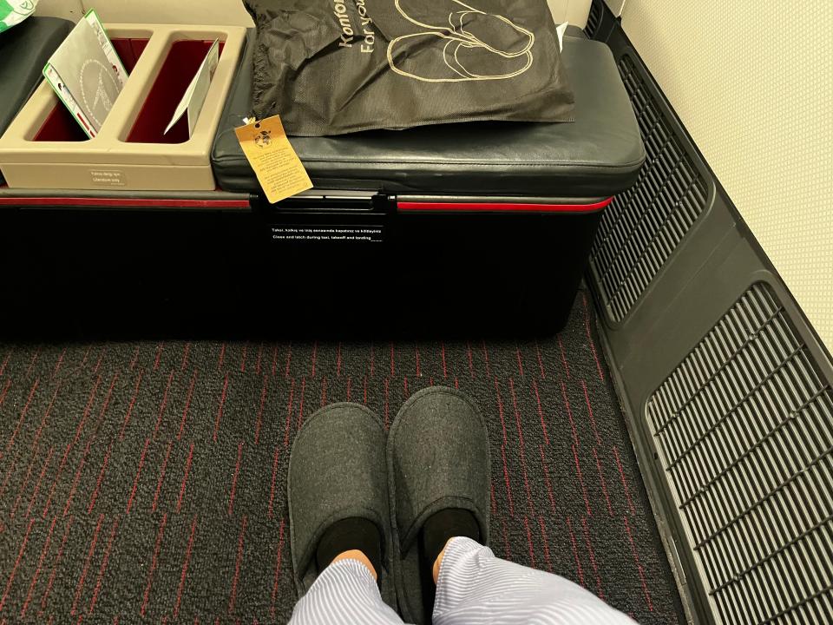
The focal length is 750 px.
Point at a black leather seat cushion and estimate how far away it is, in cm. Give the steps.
Location: (472, 144)
Endpoints: (212, 161), (639, 137)
Apparent size = √((639 − 212)² + (161 − 137)²) = 428 px
Physical size ≈ 45.0 cm
Depth = focal length × physical size ÷ apparent size = 750 × 45.0 ÷ 428 = 78.9 cm
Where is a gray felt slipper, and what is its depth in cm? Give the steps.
Location: (337, 486)
Endpoints: (303, 594), (341, 404)
Apparent size = √((341 − 303)² + (594 − 404)²) = 194 px
Physical size ≈ 22.2 cm
Depth = focal length × physical size ÷ apparent size = 750 × 22.2 ÷ 194 = 85.8 cm
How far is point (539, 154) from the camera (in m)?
0.788
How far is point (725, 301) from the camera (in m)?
0.789
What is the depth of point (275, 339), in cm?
102.2
